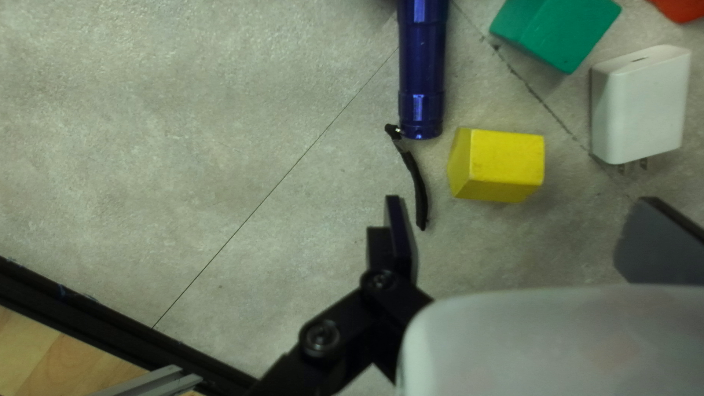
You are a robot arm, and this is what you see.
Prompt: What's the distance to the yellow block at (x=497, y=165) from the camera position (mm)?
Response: 204 millimeters

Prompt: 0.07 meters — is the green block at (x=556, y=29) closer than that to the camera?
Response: no

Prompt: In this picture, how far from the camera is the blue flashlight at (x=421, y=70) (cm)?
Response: 19.2 centimeters

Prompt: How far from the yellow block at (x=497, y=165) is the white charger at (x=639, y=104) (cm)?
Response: 7.9 centimeters

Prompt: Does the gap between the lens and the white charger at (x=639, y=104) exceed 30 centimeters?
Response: no

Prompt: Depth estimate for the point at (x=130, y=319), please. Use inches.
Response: 11.7 inches

